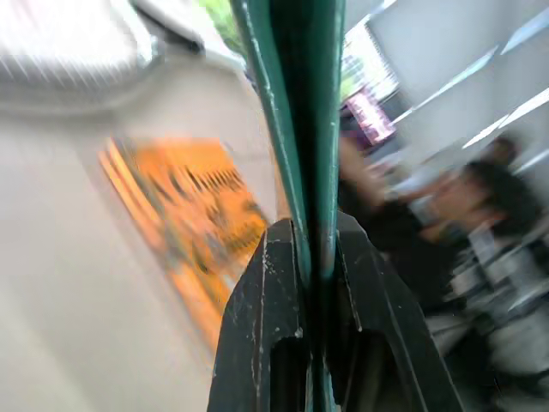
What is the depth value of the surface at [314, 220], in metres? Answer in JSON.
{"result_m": 0.067}
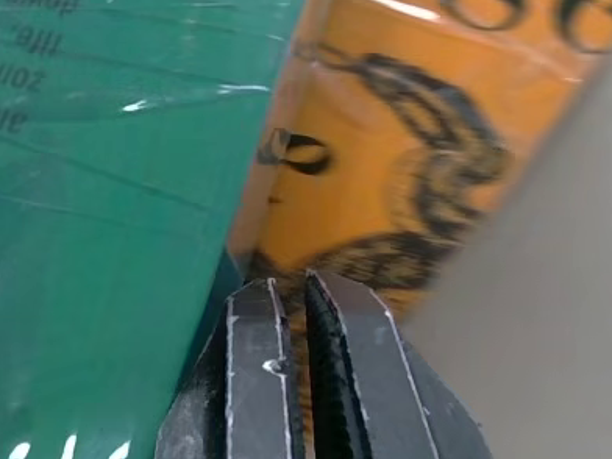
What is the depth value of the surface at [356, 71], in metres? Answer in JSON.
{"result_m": 0.123}
